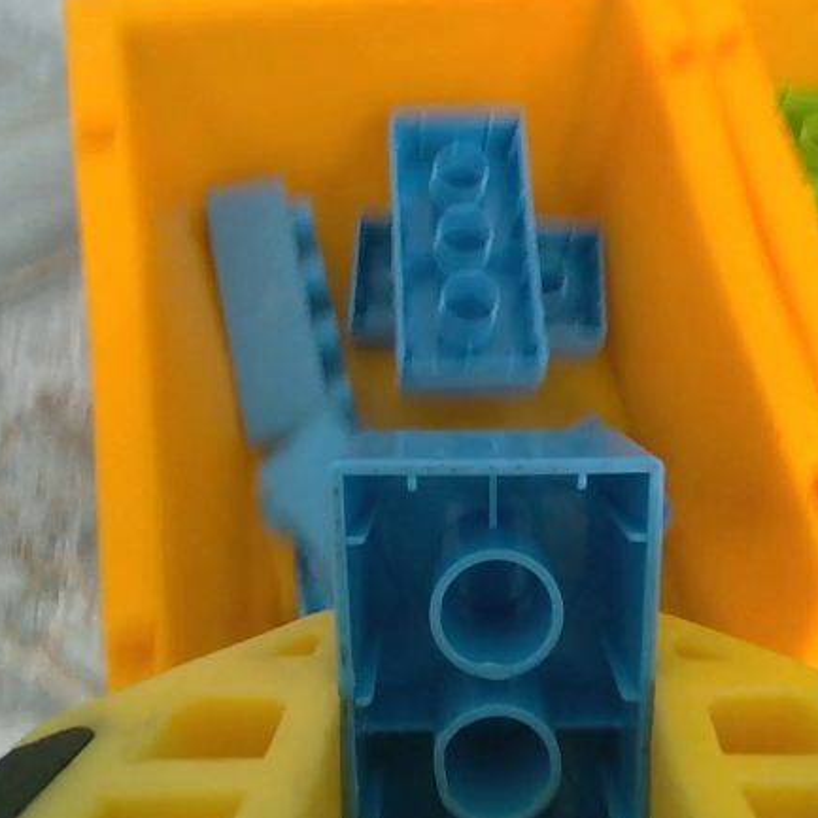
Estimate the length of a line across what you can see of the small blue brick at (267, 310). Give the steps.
True size: about 2.4 cm
Edges: (224, 319), (328, 299)
Size in pixels = sqrt((328 - 224)^2 + (319 - 299)^2) = 106 px
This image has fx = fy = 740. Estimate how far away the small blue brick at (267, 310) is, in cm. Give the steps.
Distance from the camera = focal length * true size / size in pixels = 740 * 2.4 / 106 = 16.8 cm
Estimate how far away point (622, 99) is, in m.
0.163
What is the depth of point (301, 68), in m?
0.158
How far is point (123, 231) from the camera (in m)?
0.127
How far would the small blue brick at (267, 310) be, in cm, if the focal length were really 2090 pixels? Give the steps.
Distance from the camera = focal length * true size / size in pixels = 2090 * 2.4 / 106 = 47.3 cm
